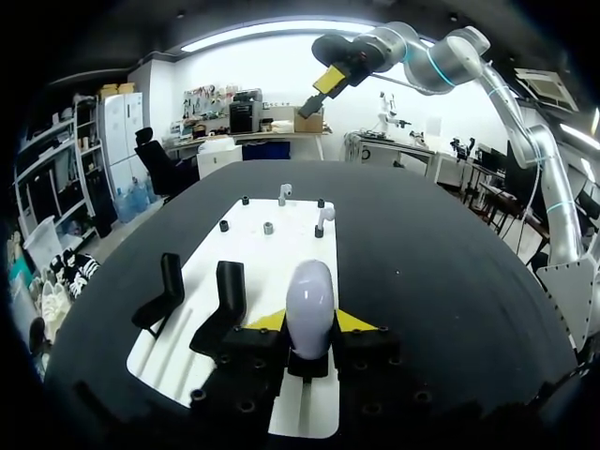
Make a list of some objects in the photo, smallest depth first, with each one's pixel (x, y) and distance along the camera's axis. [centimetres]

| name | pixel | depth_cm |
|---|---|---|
| black angled bracket | [231, 311] | 12.2 |
| black angled bracket | [172, 296] | 12.5 |
| white board | [270, 239] | 22.4 |
| black office chair | [169, 177] | 164.7 |
| cardboard box | [314, 124] | 209.5 |
| blue water bottle | [152, 197] | 217.2 |

